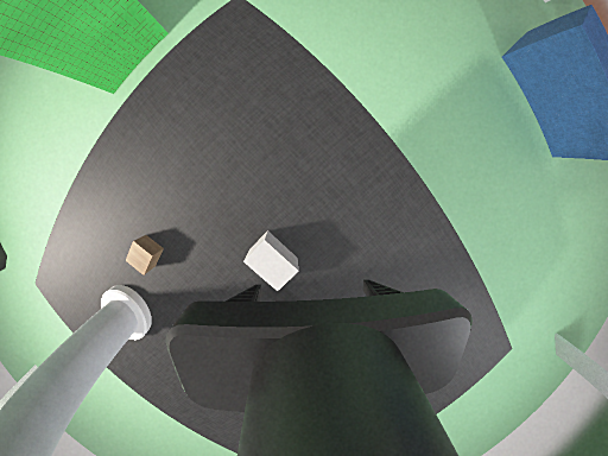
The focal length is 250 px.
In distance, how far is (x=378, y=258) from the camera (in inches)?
12.46

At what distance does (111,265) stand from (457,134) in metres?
1.366

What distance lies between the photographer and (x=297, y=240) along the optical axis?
305 mm

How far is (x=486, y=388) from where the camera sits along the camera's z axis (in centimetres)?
147.5

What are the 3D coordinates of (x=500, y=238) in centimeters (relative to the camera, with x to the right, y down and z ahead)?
(114.0, 5.9, 115.3)

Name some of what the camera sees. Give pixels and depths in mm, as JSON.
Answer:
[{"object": "block", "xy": [272, 260], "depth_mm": 264}, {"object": "cube", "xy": [144, 254], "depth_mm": 265}]

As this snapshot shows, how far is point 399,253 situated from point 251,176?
0.698 feet

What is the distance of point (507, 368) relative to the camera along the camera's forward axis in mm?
1448

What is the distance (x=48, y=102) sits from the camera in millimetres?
818

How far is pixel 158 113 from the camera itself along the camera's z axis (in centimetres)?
26.0

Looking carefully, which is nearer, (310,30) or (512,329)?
(310,30)

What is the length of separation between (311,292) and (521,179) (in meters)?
1.541

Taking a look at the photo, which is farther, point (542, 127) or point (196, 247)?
point (542, 127)

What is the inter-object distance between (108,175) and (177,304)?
20.8 centimetres

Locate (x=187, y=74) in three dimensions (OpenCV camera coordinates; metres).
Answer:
(-0.147, -0.193, 0.252)

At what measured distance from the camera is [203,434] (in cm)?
38.8

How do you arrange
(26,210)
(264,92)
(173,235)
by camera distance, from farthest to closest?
(26,210)
(173,235)
(264,92)

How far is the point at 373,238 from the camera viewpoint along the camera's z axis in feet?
1.017
